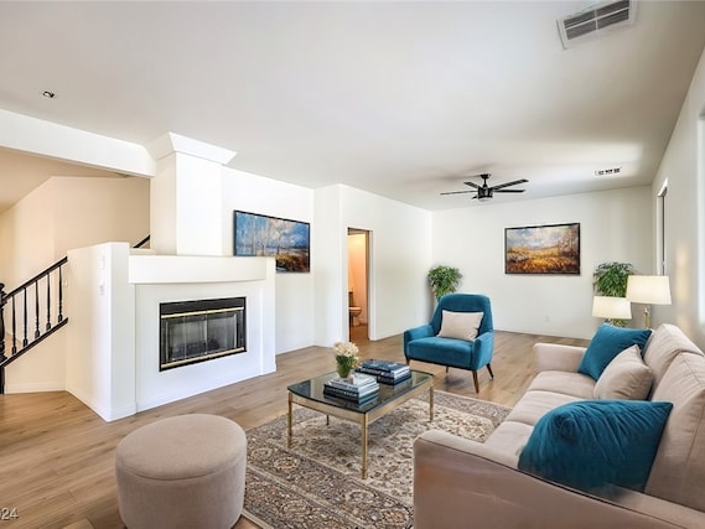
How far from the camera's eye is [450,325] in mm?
4187

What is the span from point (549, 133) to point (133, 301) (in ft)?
14.2

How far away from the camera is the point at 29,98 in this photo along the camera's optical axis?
2.72m

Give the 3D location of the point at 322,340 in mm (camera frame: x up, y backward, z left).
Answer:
(-1208, -5783, 482)

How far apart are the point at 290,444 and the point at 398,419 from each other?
37.8 inches

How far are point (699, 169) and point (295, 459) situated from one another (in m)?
3.29

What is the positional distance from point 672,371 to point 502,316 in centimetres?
609

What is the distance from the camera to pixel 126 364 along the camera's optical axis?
317 cm

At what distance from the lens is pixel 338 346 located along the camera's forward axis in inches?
100

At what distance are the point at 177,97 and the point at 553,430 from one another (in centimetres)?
316

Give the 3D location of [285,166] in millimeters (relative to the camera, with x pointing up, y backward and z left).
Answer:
(1261, -4645, 866)

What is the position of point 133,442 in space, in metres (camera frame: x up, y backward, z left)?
(-0.89, -1.78, 1.09)

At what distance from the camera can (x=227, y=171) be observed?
469 cm

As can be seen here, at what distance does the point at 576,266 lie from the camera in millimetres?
6627

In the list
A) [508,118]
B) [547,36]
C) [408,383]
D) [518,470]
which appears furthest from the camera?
[508,118]

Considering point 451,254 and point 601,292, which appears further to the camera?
point 451,254

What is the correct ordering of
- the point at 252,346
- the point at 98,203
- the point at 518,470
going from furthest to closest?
the point at 98,203 → the point at 252,346 → the point at 518,470

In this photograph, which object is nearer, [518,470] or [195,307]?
[518,470]

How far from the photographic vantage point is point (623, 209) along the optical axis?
20.5ft

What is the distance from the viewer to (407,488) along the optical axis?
6.90 ft

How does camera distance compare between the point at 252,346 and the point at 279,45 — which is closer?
the point at 279,45

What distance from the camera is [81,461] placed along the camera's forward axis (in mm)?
2396

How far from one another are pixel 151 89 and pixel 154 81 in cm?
14
